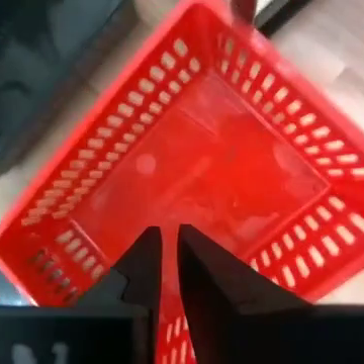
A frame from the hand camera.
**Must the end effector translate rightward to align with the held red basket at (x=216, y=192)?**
Yes.

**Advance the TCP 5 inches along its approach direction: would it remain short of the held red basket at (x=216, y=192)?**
No.

